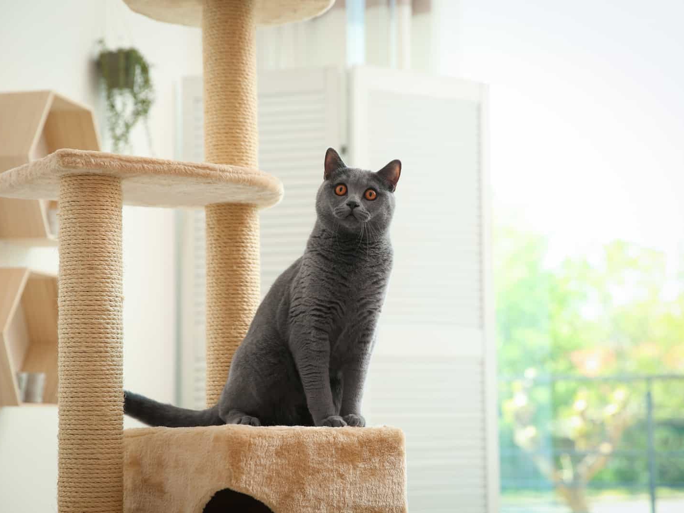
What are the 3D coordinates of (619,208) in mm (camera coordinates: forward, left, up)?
(5277, -2032, 354)

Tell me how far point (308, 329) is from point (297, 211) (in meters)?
1.51

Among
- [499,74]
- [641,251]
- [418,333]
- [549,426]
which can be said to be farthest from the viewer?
[641,251]

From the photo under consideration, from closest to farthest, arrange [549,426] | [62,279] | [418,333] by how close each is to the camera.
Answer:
[62,279] < [418,333] < [549,426]

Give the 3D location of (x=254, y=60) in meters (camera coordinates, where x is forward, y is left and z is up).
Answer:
(1.84, 0.22, 0.50)

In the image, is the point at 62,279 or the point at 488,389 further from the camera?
the point at 488,389

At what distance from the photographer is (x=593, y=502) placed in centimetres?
418

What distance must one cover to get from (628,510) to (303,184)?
9.21ft

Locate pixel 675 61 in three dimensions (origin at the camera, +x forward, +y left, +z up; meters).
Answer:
(4.41, -2.04, 1.19)

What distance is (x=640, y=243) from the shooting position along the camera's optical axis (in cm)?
627

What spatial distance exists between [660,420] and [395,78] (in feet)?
9.79

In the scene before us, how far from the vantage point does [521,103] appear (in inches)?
188

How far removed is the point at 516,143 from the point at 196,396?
121 inches

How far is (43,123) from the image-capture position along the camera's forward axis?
187 cm

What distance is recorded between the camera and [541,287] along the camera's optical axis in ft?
21.5

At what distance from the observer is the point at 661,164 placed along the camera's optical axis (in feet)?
16.0

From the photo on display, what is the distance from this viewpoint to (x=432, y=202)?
9.29 ft

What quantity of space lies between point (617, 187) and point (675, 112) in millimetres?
703

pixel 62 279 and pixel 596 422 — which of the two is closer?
pixel 62 279

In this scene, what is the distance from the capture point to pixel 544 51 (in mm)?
4503

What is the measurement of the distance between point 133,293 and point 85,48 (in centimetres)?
86

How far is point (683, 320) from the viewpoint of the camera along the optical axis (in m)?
6.37

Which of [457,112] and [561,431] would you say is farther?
[561,431]
